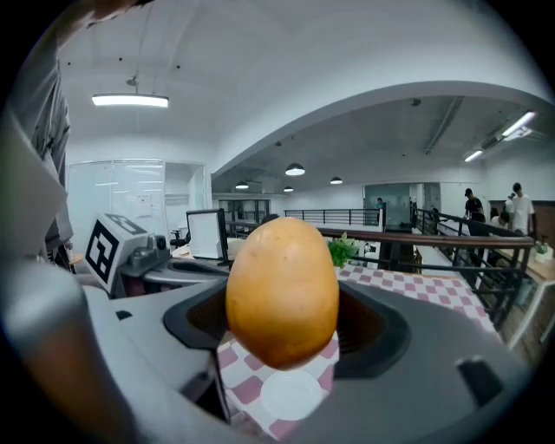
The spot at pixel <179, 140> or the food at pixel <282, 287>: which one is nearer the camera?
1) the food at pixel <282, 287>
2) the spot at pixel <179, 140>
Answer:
1)
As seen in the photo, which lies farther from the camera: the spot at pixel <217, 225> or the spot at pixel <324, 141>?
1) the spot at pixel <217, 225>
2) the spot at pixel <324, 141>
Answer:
2)
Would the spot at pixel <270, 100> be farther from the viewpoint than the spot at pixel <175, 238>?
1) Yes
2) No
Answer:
2)
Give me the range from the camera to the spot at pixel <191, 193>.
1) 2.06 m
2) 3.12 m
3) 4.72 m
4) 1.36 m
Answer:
2)
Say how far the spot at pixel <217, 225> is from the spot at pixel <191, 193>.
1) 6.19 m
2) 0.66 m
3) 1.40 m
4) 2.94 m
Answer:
4)
